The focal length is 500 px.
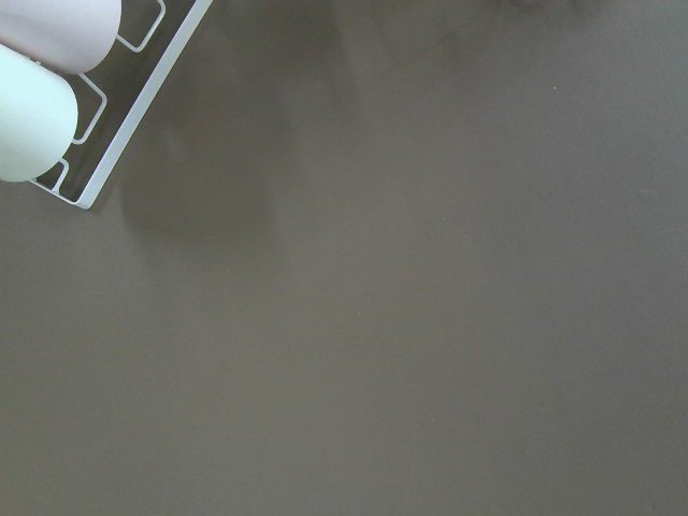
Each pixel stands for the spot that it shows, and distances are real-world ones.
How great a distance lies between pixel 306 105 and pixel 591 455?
29.9cm

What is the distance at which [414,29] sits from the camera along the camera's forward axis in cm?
36.7

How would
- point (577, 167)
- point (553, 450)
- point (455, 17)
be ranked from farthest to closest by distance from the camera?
point (455, 17), point (577, 167), point (553, 450)

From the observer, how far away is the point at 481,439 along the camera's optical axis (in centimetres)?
30.9

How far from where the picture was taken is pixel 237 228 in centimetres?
36.3

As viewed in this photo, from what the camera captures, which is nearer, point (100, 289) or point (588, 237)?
point (588, 237)

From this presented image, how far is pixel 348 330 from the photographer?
33.5cm

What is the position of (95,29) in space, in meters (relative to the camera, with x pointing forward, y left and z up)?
(0.303, 0.151, 0.141)

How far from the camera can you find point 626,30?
0.339 m

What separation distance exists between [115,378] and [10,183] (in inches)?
7.40

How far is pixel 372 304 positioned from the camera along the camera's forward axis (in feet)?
1.101

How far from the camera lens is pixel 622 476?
29.2 centimetres

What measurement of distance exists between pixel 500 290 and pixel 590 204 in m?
0.081

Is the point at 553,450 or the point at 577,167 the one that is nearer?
the point at 553,450

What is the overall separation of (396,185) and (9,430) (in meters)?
0.334

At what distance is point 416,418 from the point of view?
1.042 ft

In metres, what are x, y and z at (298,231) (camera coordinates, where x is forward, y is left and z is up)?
(0.354, 0.033, 0.021)

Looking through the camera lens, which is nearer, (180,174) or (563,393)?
(563,393)

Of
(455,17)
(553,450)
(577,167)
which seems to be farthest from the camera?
(455,17)

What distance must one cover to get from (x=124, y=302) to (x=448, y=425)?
0.244 m

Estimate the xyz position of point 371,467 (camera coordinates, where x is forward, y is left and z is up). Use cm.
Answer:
(31.7, -1.7, -13.1)

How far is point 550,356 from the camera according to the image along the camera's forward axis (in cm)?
31.0

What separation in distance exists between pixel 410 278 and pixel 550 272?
0.089 metres
